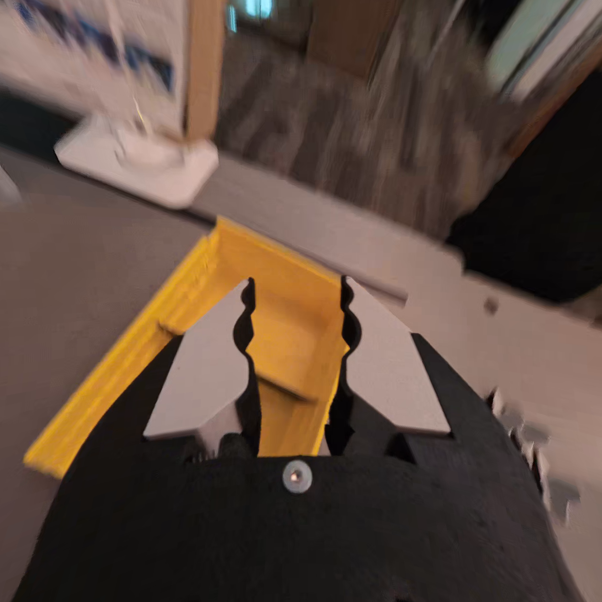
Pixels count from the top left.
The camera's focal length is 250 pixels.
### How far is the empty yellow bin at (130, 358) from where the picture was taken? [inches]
about 10.2 in

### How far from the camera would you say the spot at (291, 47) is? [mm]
about 2120 mm

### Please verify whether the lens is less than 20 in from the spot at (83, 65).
yes

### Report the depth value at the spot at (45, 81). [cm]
about 29.5 cm

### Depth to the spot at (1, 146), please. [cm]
about 40.5 cm

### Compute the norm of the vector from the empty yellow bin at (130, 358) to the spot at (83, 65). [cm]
about 33.1 cm

